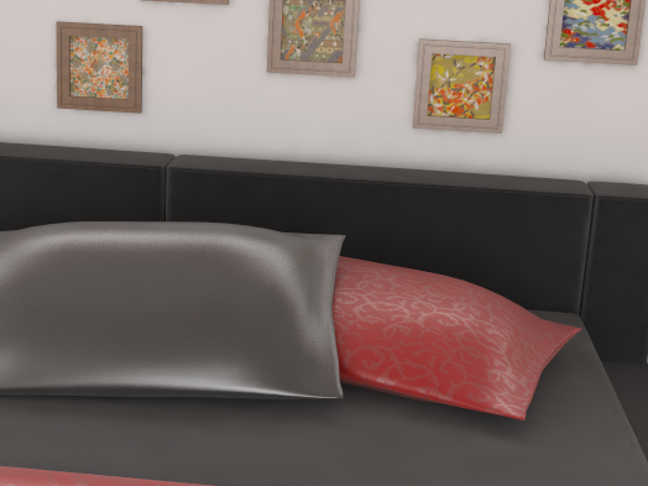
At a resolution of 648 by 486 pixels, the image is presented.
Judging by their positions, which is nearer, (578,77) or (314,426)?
(314,426)

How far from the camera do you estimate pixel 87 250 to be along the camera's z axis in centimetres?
191

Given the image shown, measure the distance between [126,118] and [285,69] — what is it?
0.39 metres

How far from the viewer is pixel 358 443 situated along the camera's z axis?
5.64ft

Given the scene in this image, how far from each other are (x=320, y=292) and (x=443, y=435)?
36cm

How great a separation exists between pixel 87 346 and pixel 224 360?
0.75ft

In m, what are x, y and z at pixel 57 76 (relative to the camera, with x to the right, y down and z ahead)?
(-0.62, -0.39, 2.52)

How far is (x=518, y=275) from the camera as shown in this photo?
2.39m

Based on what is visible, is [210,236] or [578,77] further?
[578,77]

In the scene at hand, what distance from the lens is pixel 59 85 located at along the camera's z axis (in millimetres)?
2524

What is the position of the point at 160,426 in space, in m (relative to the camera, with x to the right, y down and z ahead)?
(-0.26, 0.29, 1.73)

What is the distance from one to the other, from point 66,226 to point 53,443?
471mm

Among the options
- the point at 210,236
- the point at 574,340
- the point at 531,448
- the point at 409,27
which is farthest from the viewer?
the point at 409,27

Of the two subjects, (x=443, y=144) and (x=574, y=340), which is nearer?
(x=574, y=340)

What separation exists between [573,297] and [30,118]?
1309 mm

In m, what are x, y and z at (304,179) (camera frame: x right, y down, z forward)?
(-0.04, -0.14, 2.36)

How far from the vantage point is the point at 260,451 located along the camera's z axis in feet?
5.48

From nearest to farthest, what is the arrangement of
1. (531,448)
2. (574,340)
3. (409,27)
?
1. (531,448)
2. (574,340)
3. (409,27)

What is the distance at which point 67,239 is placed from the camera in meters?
1.93

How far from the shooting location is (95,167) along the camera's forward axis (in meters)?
2.39

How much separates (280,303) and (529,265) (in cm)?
73

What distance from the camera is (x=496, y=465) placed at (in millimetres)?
1678

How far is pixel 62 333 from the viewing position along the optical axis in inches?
71.2
